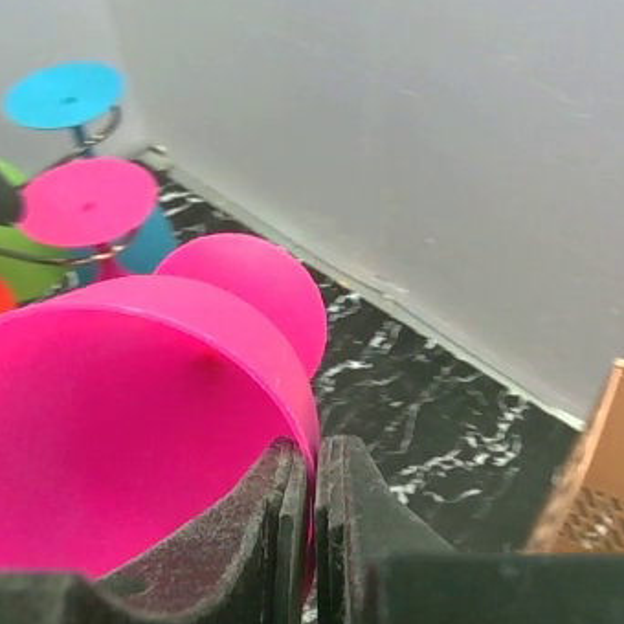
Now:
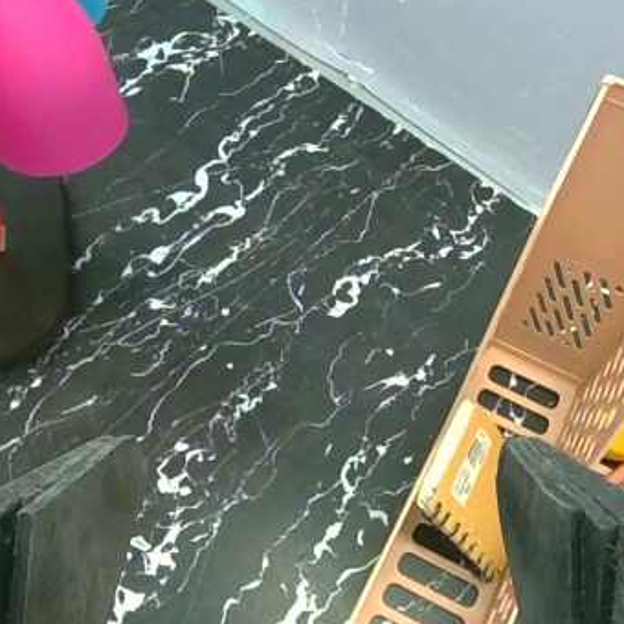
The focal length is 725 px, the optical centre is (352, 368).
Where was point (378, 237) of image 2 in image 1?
[421, 447]
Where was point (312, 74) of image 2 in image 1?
[353, 296]
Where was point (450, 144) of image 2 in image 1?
[480, 354]
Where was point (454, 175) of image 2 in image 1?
[484, 385]
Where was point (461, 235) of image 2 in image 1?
[495, 442]
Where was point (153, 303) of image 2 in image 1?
hidden
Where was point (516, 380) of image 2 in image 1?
hidden
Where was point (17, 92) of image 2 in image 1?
hidden
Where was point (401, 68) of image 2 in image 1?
[432, 292]
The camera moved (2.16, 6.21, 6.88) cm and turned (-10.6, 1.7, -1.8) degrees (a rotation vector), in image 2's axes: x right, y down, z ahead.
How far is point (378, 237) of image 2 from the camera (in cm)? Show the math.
Same point in image 1: (421, 447)
Lens distortion: small
Without the rotation = (421, 447) rotated by (10.6, -1.7, 1.8) degrees = (399, 314)
Parallax in y = 314 - 237 = 77 px
Pixels from centre = 314 - 368 = -54 px
Depth = (focal length * move down - pixels from centre * move ahead) / parallax = (725 * 6.21 - (-54) * 6.88) / 77 = (4502.25 - (-371.52)) / 77 = 4873.77 / 77 = 63.3 cm
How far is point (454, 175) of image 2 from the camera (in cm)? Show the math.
Same point in image 1: (484, 385)
Lens distortion: small
Without the rotation = (484, 385) rotated by (10.6, -1.7, 1.8) degrees = (465, 254)
Parallax in y = 254 - 175 = 79 px
Pixels from centre = 254 - 368 = -114 px
Depth = (focal length * move down - pixels from centre * move ahead) / parallax = (725 * 6.21 - (-114) * 6.88) / 79 = (4502.25 - (-784.32)) / 79 = 5286.57 / 79 = 66.9 cm
